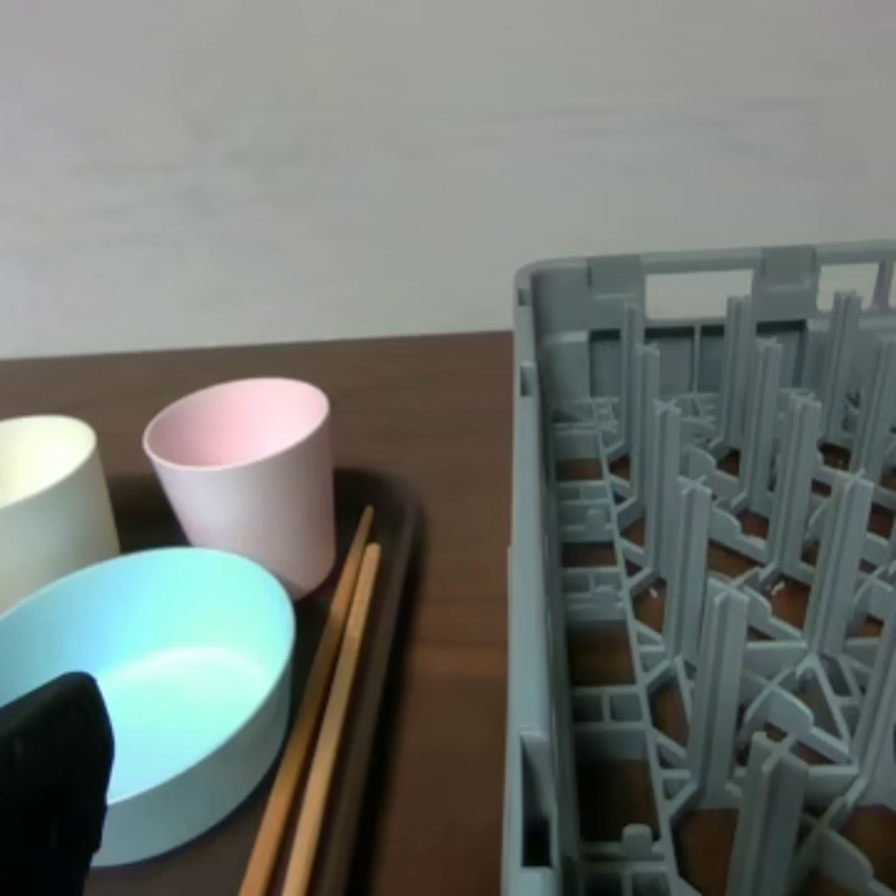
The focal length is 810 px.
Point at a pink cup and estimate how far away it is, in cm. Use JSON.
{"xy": [237, 439], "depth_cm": 37.6}
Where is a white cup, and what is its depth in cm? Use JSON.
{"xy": [16, 513], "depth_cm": 30.2}
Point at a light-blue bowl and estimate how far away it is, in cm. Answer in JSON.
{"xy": [170, 620], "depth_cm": 33.5}
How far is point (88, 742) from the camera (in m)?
0.092
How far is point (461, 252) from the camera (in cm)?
59.7
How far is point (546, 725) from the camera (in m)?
0.176
